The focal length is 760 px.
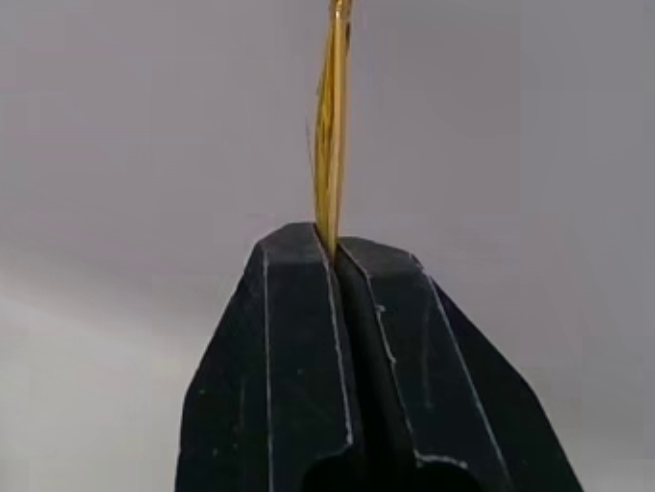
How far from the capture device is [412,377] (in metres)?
0.068

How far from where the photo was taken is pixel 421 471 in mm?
63

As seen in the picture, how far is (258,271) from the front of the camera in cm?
7.9

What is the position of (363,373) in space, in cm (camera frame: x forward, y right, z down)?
(7.2, 0.3, 1.2)

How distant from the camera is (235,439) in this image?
6.3cm

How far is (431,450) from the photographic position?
0.063 metres

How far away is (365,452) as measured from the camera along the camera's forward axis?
6.9cm

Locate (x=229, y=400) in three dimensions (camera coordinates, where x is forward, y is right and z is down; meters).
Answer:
(0.066, -0.008, 0.013)

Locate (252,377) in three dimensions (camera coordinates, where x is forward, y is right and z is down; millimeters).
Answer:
(67, -7, 11)

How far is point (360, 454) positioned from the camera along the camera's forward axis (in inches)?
2.50

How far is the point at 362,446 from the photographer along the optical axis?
0.209ft

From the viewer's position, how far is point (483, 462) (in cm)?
6.4

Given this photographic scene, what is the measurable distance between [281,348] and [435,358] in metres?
0.014
